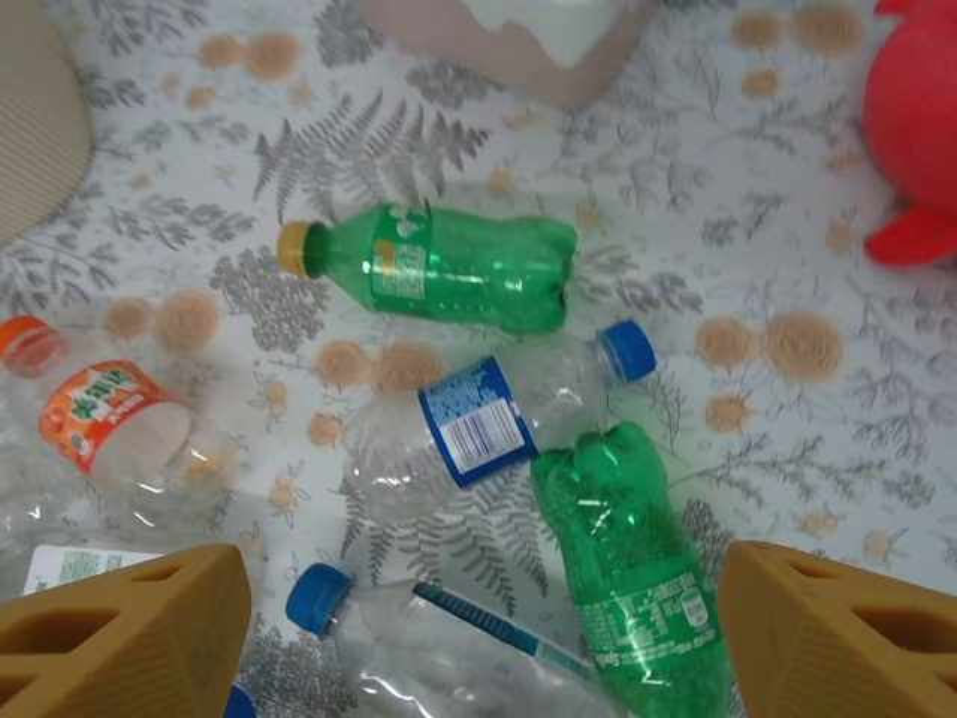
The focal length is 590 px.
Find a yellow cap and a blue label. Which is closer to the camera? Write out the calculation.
Yellow cap: at (293, 249), depth ≈ 31.8 cm
Blue label: at (494, 421), depth ≈ 26.9 cm
Compare the depths: 26.9 < 31.8
Closer: blue label
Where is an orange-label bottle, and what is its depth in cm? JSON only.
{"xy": [112, 421], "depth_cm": 29.2}
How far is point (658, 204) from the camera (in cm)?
34.3
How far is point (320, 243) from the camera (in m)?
0.320
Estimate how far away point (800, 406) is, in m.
0.307
